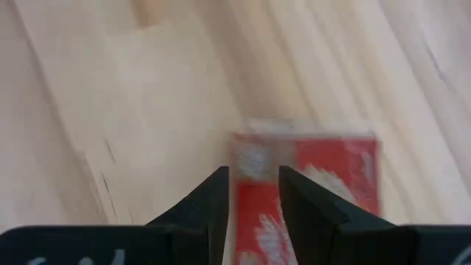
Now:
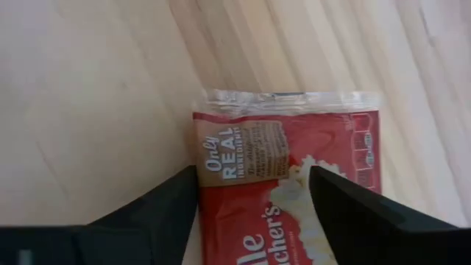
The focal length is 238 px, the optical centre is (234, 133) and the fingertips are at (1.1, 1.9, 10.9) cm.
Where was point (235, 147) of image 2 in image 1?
[259, 156]
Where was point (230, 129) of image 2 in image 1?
[257, 145]
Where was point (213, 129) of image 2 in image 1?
[245, 145]
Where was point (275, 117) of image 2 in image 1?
[287, 135]
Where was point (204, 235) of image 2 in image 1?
[239, 217]
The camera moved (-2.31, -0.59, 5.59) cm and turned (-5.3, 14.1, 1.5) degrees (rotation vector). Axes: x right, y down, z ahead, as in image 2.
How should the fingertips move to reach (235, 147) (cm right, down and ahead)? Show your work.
In image 1: (259, 156)
Lens distortion: small
Corrected for the turn = (259, 156) rotated by (5.3, -14.1, -1.5) degrees = (200, 134)
Parallax in x = 200 - 235 = -35 px
Pixels from centre = 200 - 234 = -34 px
Depth = (focal length * move right - pixels from centre * move ahead) / parallax = (238 * (-2.31) - (-34) * 5.59) / (-35) = (-549.78 - (-190.06)) / (-35) = -359.72 / (-35) = 10.3 cm
Right of the camera = (x - centre x) * depth / focal length = (235 - 234) * 10.3 / 238 = 0.0 cm
Down from the camera = (y - centre y) * depth / focal length = (147 - 133) * 10.3 / 238 = 0.6 cm
Offset = (right, down, depth) - fingertips = (0.0, 0.6, 10.3) - (1.1, 1.9, 10.9) = (-1.1, -1.3, -0.6) cm
Between the fingers? maybe
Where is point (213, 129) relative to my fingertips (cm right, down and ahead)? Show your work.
In image 1: (245, 145)
Lens distortion: small
Corrected for the turn = (245, 145) rotated by (5.3, -14.1, -1.5) degrees = (186, 123)
Parallax in x = 186 - 213 = -27 px
Pixels from centre = 186 - 234 = -48 px
Depth = (focal length * move right - pixels from centre * move ahead) / parallax = (238 * (-2.31) - (-48) * 5.59) / (-27) = (-549.78 - (-268.32)) / (-27) = -281.46 / (-27) = 10.4 cm
Right of the camera = (x - centre x) * depth / focal length = (213 - 234) * 10.4 / 238 = -0.9 cm
Down from the camera = (y - centre y) * depth / focal length = (129 - 133) * 10.4 / 238 = -0.2 cm
Offset = (right, down, depth) - fingertips = (-0.9, -0.2, 10.4) - (1.1, 1.9, 10.9) = (-2.0, -2.1, -0.5) cm
Between the fingers? no
